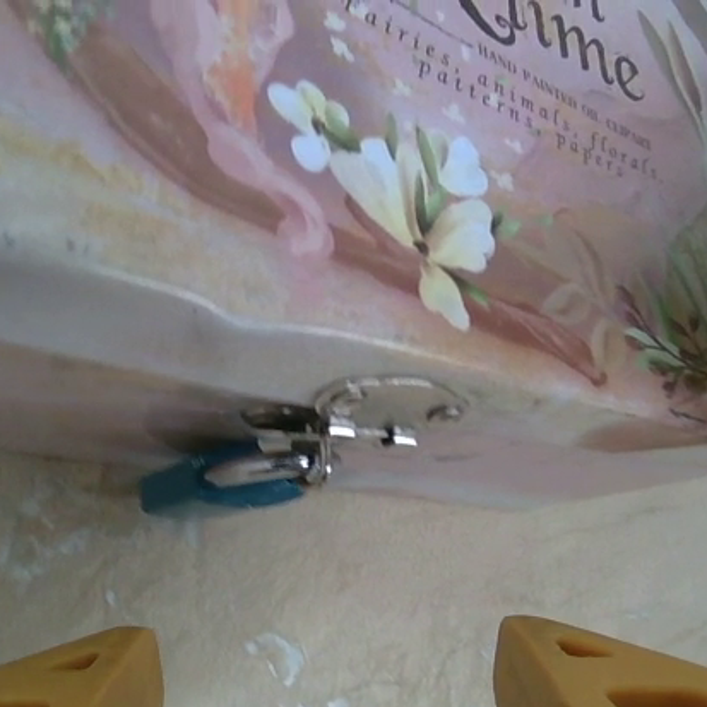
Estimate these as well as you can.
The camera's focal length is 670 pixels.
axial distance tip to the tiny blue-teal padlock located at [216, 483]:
3 cm.
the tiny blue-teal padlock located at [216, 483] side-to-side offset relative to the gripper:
Left by 2 cm.
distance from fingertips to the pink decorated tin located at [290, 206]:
6 cm.
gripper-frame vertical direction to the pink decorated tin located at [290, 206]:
Up.
